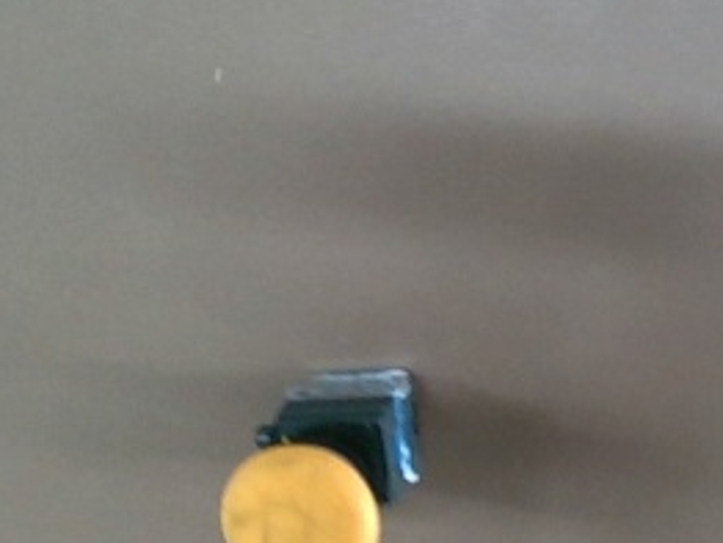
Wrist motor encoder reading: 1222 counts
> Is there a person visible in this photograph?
No, there is no person visible in the photograph.
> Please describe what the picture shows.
The picture shows a rounded yellow object resembling a button in front of a dark, squarish base with a bluish side, set against a plain brownish-grey surface with soft shadows.
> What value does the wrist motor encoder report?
The wrist motor encoder reports 1222 counts.
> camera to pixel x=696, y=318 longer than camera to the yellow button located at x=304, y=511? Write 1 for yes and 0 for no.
1
